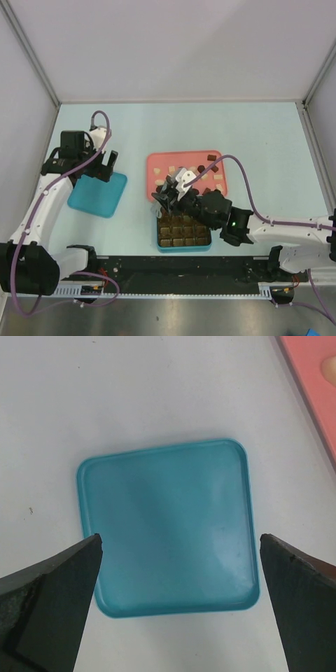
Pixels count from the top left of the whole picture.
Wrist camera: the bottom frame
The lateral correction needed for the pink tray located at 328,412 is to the right.
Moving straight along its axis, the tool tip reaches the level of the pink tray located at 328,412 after 16 centimeters.
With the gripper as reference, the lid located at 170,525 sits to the left.
